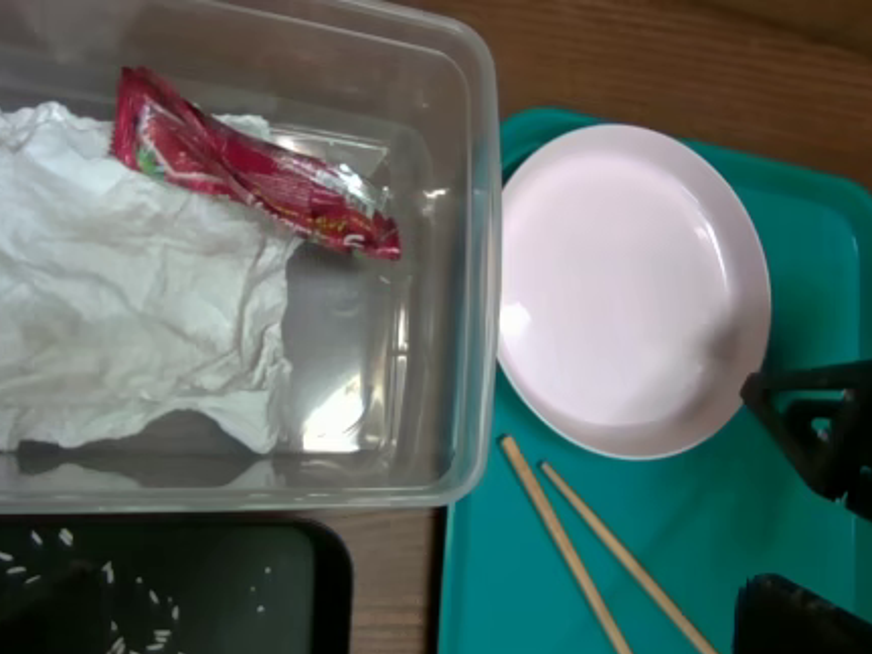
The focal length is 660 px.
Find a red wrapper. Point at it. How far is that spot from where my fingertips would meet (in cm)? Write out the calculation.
Where the fingertips would meet: pixel (418, 599), depth ≈ 9.5 cm
Red wrapper: pixel (172, 142), depth ≈ 28.2 cm
Ahead = object depth - fingertip depth = 28.2 - 9.5 = 18.7 cm
Right of the fingertips ≈ -10.8 cm
Down from the fingertips ≈ -13.0 cm
Straight-line distance = sqrt(ahead^2 + right^2 + down^2) = sqrt(18.7^2 + (-10.8)^2 + (-13.0)^2) = 25.2 cm
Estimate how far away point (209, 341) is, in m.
0.283
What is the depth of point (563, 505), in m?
0.364
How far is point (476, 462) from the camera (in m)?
0.240
